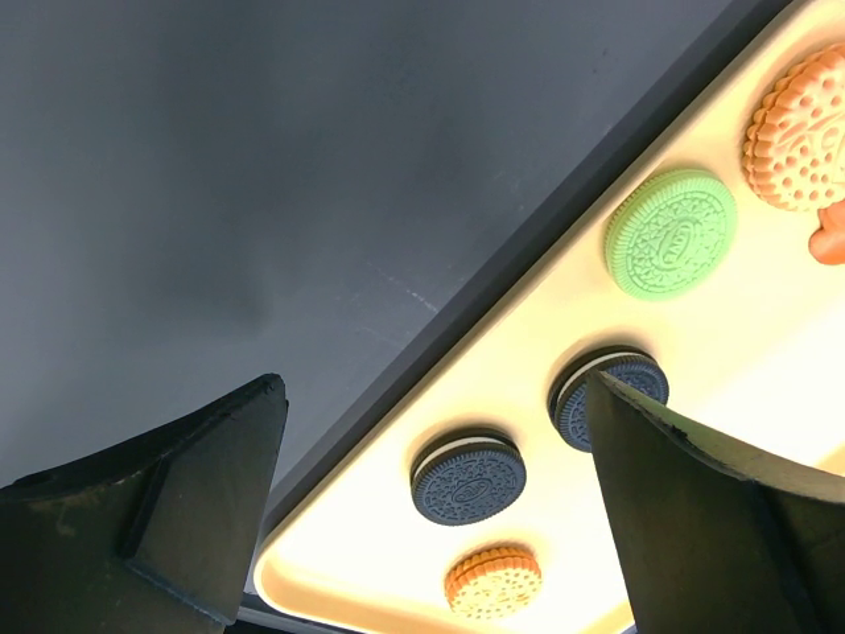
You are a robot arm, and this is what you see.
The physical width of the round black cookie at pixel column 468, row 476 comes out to 4 cm.
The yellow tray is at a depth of 23 cm.
